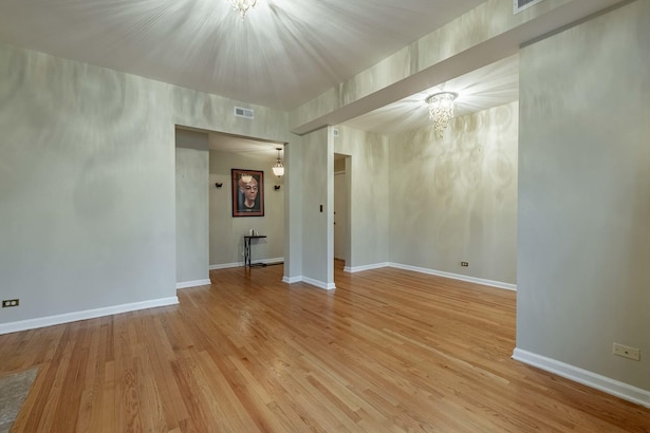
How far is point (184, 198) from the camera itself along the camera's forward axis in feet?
15.5

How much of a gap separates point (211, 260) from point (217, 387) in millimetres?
4635

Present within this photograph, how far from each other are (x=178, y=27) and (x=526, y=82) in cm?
306

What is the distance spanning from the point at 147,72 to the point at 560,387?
5.06 meters

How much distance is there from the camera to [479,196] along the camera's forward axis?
4.88m

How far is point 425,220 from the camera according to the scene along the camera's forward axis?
568 cm

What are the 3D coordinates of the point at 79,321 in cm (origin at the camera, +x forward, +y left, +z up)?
(322, 277, -119)

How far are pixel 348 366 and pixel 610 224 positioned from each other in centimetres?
213

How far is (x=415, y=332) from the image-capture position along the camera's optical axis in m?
2.91

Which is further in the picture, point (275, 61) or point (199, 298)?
point (199, 298)

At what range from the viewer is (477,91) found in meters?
3.89

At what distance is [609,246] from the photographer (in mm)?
1916

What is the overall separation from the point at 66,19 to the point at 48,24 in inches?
9.8

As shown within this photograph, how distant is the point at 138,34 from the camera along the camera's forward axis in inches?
106

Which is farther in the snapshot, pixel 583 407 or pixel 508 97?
pixel 508 97

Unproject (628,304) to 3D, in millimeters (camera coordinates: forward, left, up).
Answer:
(1852, -1996, -581)

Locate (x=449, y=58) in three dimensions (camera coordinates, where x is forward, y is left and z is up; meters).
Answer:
(2.54, -1.13, 1.43)

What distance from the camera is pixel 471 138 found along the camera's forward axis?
195 inches

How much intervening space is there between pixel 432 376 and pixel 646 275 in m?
1.53

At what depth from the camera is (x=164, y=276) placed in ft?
12.5

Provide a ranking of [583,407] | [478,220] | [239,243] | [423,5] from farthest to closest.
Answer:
[239,243]
[478,220]
[423,5]
[583,407]

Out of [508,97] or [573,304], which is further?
[508,97]

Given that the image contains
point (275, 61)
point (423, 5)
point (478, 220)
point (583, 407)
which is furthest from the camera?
point (478, 220)
